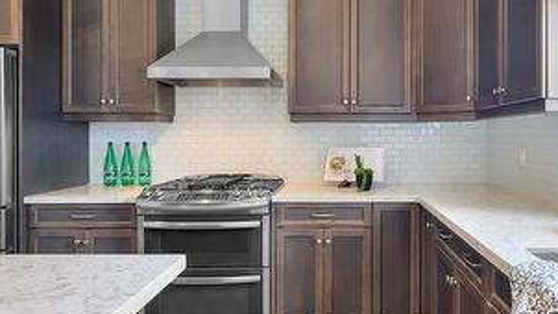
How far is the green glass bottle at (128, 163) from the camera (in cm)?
352.5
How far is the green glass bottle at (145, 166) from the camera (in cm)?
358.2
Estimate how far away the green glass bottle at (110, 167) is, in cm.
352.0
